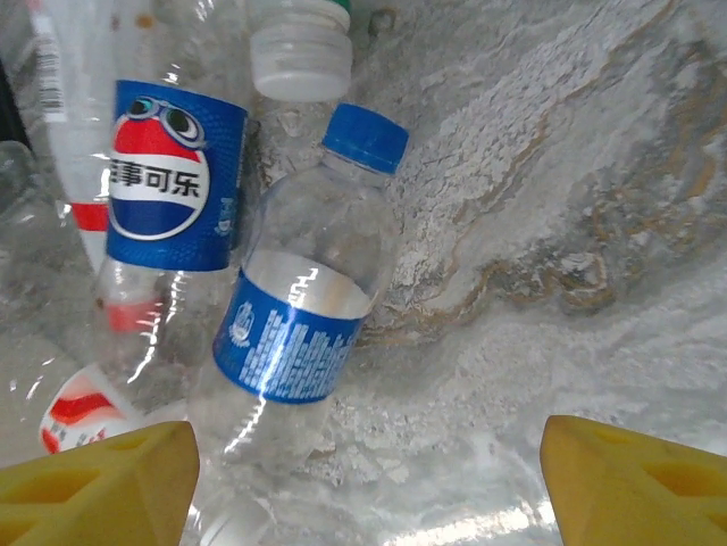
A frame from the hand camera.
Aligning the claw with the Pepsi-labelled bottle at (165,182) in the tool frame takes 8.5 cm to the left and 2.7 cm up.
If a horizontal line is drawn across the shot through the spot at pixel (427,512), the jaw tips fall above it.
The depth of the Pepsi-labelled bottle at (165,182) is 18.7 cm.
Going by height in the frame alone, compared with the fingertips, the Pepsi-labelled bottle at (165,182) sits higher.
